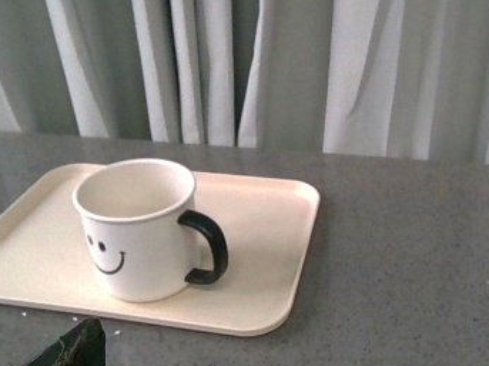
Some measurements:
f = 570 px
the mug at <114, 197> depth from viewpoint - 49 cm
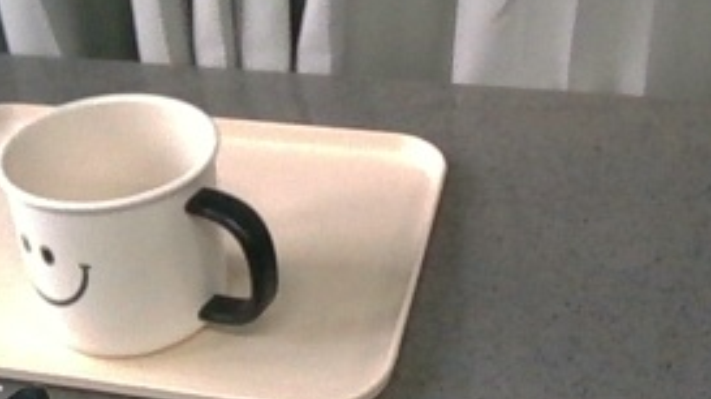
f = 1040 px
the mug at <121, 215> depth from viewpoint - 42 cm
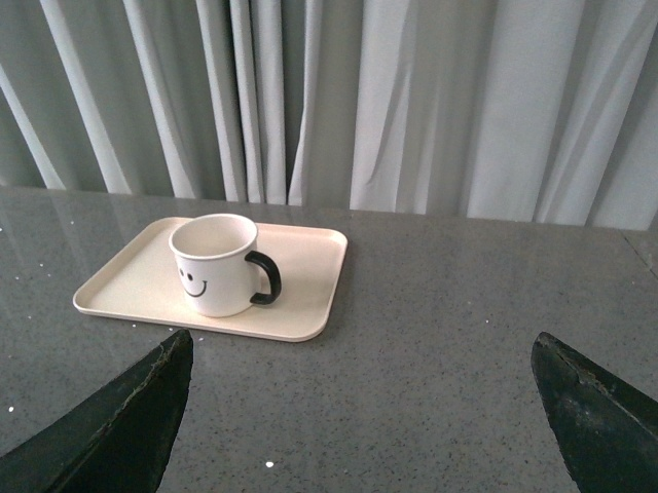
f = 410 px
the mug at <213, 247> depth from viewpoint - 50 cm
